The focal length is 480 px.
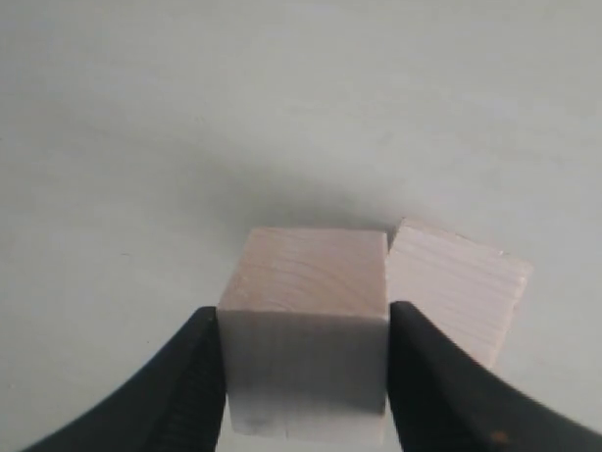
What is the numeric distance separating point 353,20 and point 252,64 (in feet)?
0.31

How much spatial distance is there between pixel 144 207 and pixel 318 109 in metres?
0.18

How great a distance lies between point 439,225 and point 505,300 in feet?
0.37

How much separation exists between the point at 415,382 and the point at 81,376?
42.0 cm

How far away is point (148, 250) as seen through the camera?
0.43 metres

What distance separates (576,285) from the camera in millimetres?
348

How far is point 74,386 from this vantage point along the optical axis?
1.413 ft

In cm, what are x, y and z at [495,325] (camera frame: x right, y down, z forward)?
(10.6, 5.4, 26.8)

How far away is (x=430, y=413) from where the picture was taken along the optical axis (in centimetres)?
7.3

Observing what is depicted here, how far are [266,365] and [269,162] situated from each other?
31.1 cm

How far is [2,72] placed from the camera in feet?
1.59

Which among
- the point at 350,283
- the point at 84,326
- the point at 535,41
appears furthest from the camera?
the point at 84,326

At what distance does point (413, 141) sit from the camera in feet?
1.26

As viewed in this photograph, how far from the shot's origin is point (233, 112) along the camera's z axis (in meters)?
0.42

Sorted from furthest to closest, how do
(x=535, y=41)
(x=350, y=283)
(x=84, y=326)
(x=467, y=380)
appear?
(x=84, y=326), (x=535, y=41), (x=350, y=283), (x=467, y=380)

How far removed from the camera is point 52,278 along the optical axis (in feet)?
1.47

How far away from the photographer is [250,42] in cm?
42.6

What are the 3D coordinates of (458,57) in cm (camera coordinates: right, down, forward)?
(12.5, -13.4, 38.4)

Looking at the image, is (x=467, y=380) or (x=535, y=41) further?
(x=535, y=41)

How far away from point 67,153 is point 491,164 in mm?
378

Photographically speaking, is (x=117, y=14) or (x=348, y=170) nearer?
(x=348, y=170)

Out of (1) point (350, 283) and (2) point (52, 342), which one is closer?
(1) point (350, 283)

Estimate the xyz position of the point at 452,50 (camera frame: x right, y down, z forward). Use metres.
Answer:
(0.121, -0.141, 0.385)
